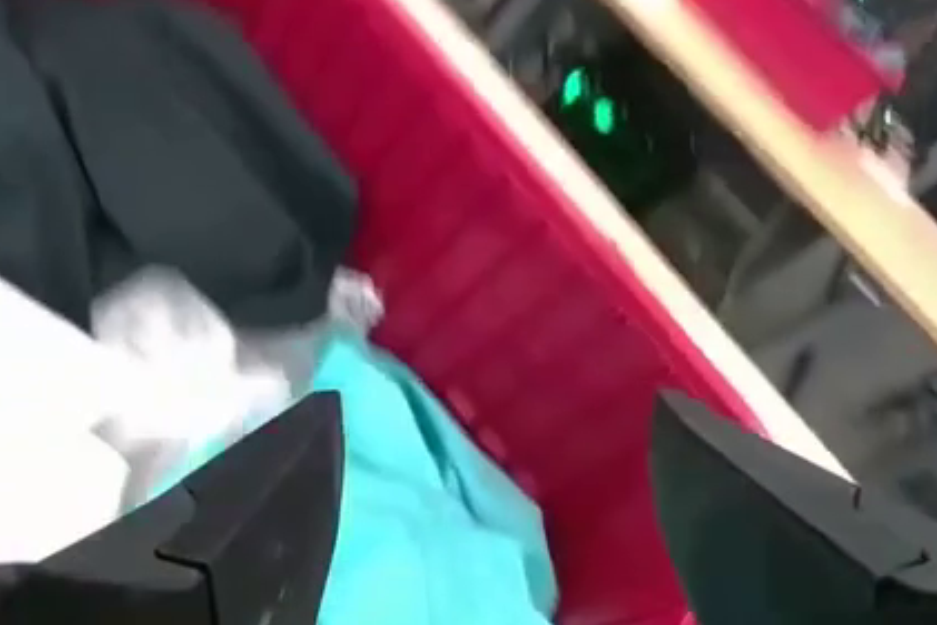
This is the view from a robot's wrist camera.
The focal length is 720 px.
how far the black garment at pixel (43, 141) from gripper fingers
~30.4 centimetres.

